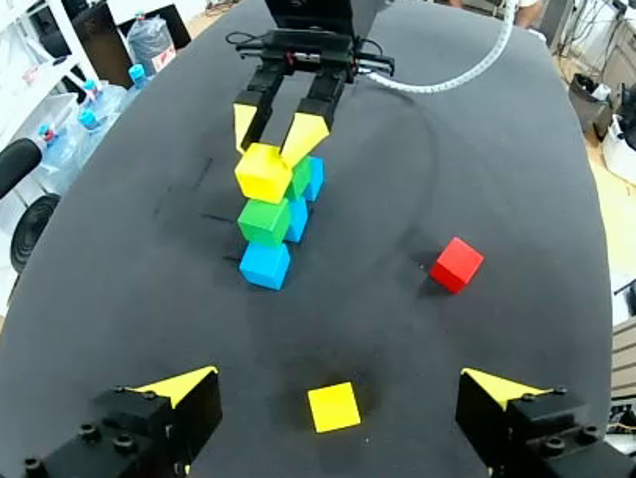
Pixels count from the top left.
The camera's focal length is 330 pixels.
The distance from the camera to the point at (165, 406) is 0.069 meters.
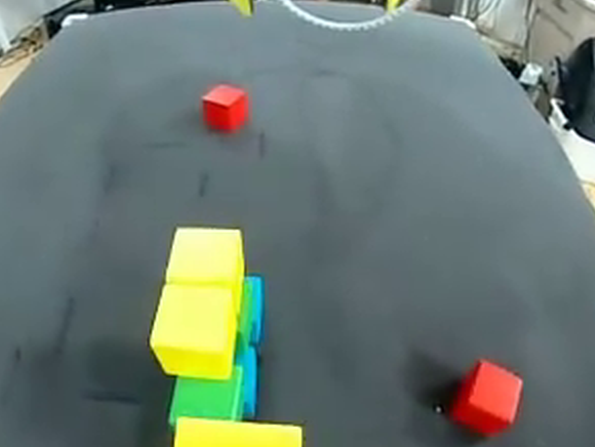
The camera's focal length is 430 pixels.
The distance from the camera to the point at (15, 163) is 0.368 meters.
